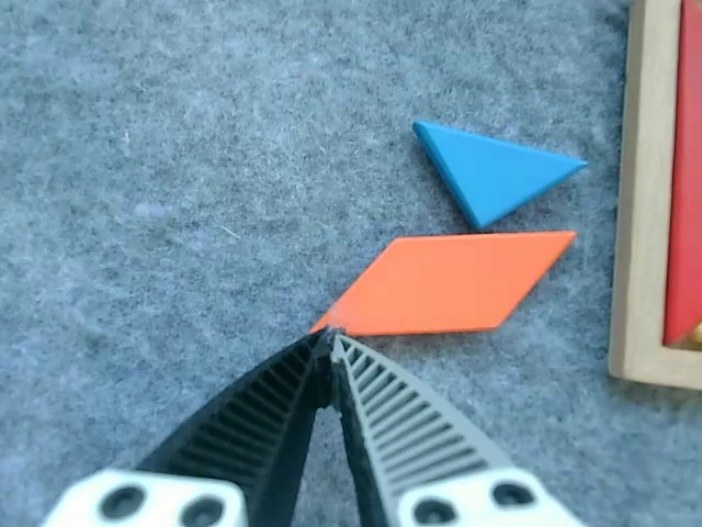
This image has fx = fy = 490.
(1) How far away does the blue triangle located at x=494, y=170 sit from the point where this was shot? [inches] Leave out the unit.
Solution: 5.1
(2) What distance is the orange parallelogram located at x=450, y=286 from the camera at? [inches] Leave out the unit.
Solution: 5.0
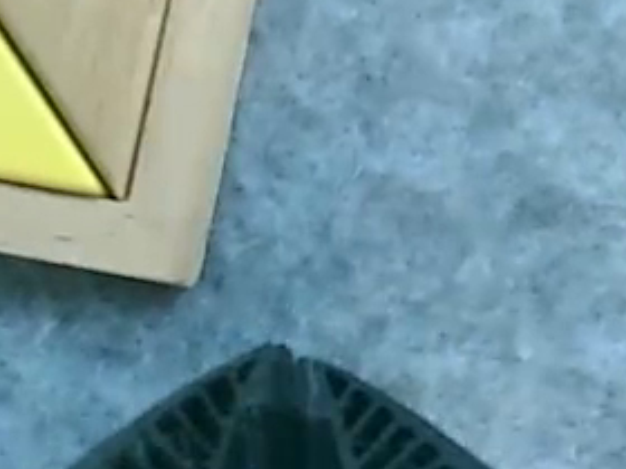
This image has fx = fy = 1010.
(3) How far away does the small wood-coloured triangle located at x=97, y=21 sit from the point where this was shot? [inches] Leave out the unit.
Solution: 5.3
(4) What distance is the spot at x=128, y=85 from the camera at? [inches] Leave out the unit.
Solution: 5.2
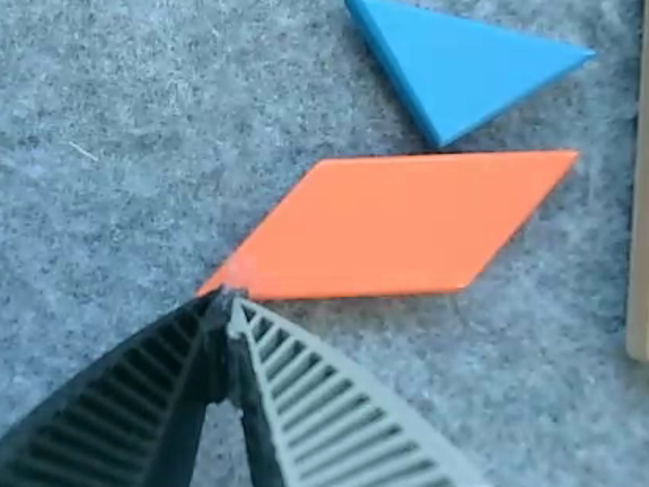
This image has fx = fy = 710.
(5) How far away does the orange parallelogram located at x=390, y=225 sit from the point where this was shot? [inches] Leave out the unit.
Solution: 5.1
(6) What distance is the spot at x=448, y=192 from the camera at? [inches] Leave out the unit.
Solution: 5.1
